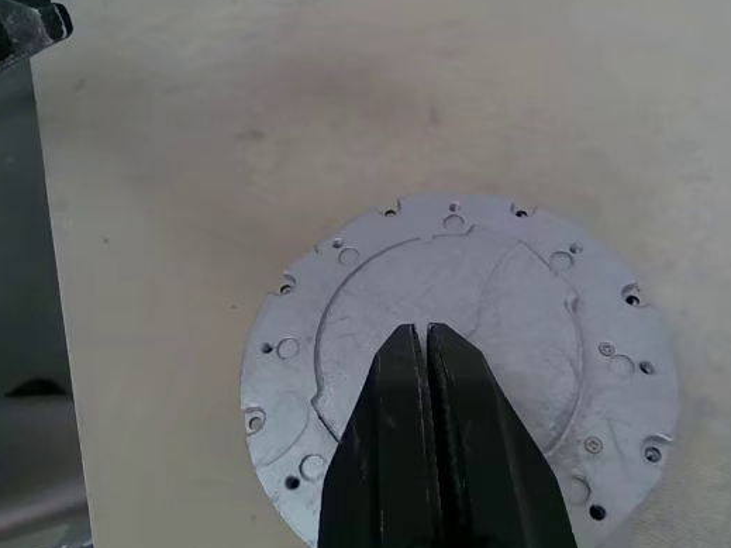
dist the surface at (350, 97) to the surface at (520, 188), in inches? 3.3 inches
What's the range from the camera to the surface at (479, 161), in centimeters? 19.8 centimeters
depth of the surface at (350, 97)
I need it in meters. 0.229 meters
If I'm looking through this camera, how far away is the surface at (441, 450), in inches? 2.9 inches
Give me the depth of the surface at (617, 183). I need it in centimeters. 18.1 centimeters
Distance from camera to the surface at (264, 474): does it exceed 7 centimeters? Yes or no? yes
